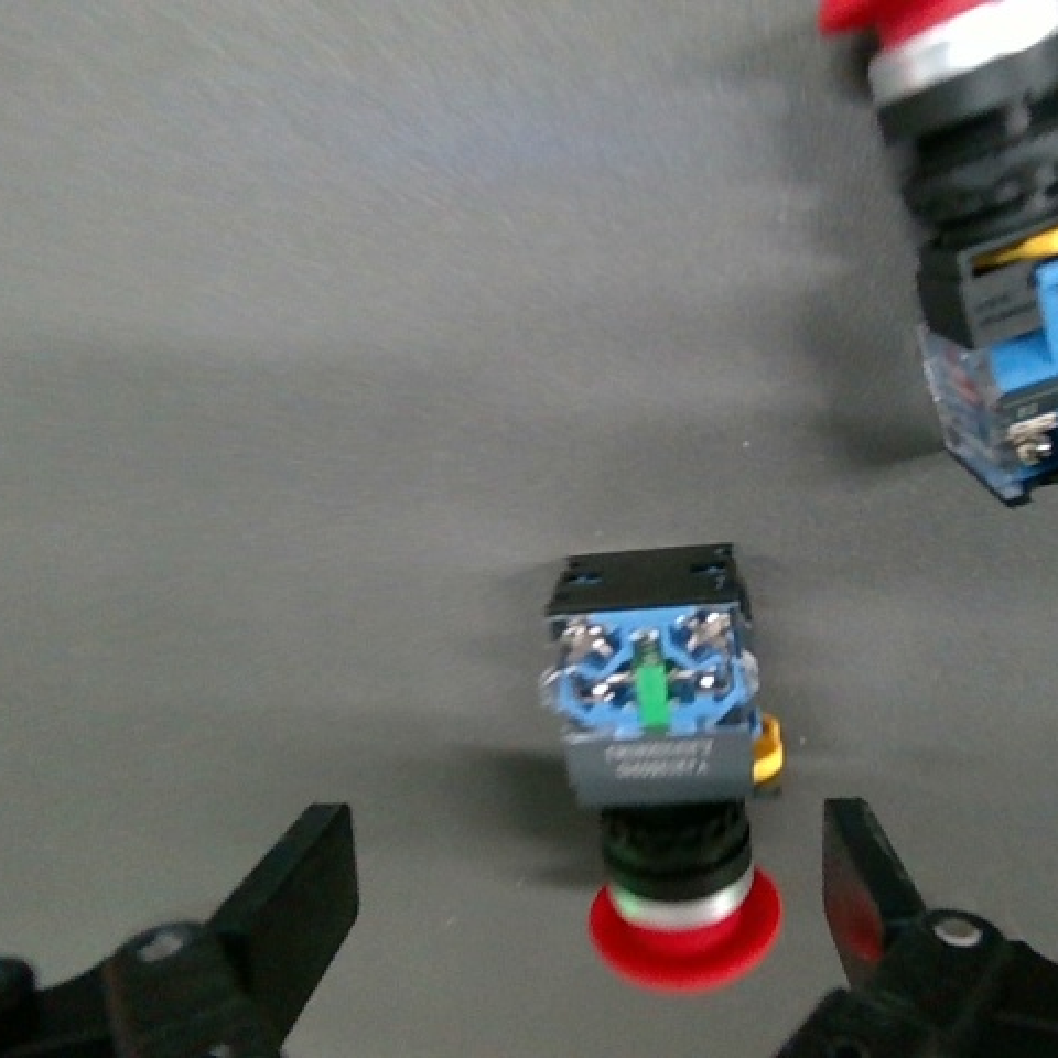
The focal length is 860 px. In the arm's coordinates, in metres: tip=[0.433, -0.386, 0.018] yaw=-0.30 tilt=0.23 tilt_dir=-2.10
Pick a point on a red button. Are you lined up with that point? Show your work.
Red button: pixel (657, 761)
Going straight down, the gripper lands at: (592, 861)
Offset right in the image ≈ 0.013 m
Offset up in the image ≈ 0.026 m
Image right, in the arm's axes = (cos(yaw), sin(yaw)) = (cos(-0.30), sin(-0.30)) = (0.955, -0.296)
Image up, in the arm's axes = (-sin(yaw), cos(yaw)) = (0.296, 0.955)
Move = offset right × image right + offset up × image up = 0.013 × (0.955, -0.296) + 0.026 × (0.296, 0.955) = (0.020, 0.021) m
Target = tip + move = (0.433, -0.386) + (0.020, 0.021) = (0.453, -0.365) m
Distance to move = √(0.020² + 0.021²) = 0.029 m
Lined up (within 0.02 m)? 0.029 ≥ 0.02, so no
